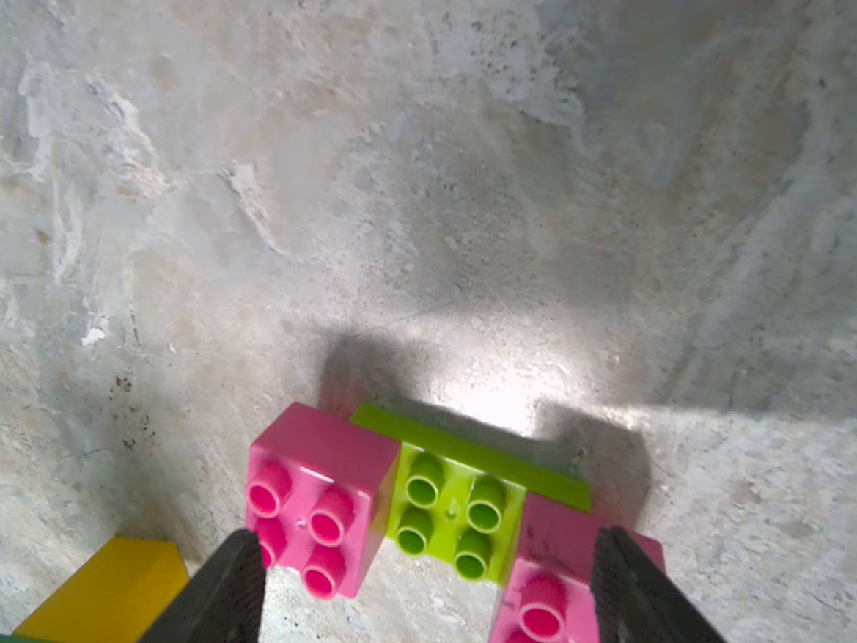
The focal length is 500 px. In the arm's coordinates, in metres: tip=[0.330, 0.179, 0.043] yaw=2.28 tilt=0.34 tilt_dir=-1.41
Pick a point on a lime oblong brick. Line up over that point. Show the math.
Lime oblong brick: pixel (454, 512)
Going straight down, the gripper lands at: (458, 456)
Gap right in the image ≈ 0.000 m
Gap up in the image ≈ -0.014 m
Image right, in the arm's axes = (cos(yaw), sin(yaw)) = (cos(2.28), sin(2.28)) = (-0.651, 0.759)
Image up, in the arm's axes = (-sin(yaw), cos(yaw)) = (-0.759, -0.651)
Move = gap right × image right + gap up × image up = 0.000 × (-0.651, 0.759) + (-0.014) × (-0.759, -0.651) = (0.011, 0.009) m
New position = tip + move = (0.330, 0.179) + (0.011, 0.009) = (0.341, 0.188) m
Distance to move = √(0.011² + 0.009²) = 0.014 m
Lined up already (within 0.02 m)? 0.014 < 0.02, so yes
